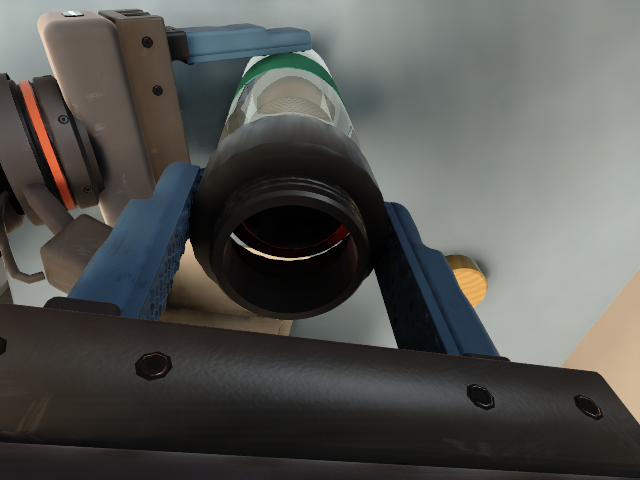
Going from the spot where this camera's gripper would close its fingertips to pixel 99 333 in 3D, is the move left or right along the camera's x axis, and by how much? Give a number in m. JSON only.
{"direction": "left", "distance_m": 0.020}

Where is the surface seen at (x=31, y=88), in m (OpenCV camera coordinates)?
(-0.126, -0.066, 0.180)

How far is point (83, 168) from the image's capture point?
0.18 m

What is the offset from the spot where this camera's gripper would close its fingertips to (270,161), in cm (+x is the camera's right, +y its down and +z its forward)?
(-0.3, -1.1, -3.3)

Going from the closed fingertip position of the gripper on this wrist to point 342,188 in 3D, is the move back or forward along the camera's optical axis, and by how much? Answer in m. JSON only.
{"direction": "back", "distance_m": 0.026}

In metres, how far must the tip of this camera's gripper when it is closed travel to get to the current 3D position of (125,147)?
0.10

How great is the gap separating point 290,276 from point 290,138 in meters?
0.06

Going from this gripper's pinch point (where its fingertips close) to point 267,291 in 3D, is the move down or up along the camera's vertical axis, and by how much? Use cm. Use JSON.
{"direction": "down", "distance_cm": 3.0}

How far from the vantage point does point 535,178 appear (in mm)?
350

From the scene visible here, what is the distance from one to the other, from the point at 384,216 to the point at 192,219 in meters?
0.06

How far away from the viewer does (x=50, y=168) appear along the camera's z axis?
17.7cm

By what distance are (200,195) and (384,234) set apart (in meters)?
0.06

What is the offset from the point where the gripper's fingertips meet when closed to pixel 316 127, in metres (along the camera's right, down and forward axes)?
(0.010, -0.024, -0.020)

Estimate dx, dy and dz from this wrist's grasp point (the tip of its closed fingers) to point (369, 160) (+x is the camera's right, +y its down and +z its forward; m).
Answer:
(0.051, -0.052, 0.177)

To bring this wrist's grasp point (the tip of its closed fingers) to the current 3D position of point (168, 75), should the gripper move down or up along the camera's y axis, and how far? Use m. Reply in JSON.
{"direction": "up", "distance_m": 0.065}

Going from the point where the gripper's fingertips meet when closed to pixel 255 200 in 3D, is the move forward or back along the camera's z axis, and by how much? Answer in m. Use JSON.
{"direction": "back", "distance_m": 0.041}

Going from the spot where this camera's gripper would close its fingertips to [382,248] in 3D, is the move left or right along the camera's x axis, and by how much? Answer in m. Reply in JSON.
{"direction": "right", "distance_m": 0.033}

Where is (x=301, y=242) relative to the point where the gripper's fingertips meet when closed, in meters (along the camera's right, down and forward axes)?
(0.004, 0.013, 0.015)

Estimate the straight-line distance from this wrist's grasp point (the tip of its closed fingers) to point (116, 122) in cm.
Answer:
10.0

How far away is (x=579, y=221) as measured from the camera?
14.89 inches
